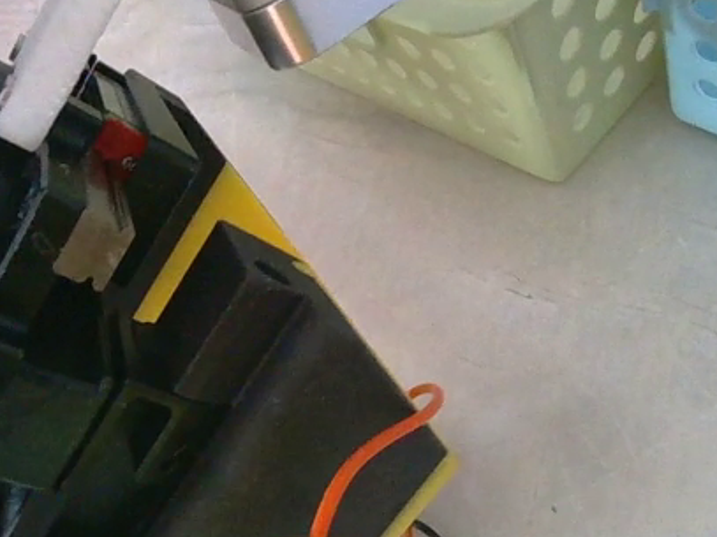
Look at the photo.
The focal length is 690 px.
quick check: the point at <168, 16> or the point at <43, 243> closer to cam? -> the point at <43, 243>
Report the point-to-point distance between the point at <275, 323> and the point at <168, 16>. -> 35.9 cm
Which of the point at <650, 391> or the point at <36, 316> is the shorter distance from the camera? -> the point at <36, 316>
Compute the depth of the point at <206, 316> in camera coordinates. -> 9.1 cm
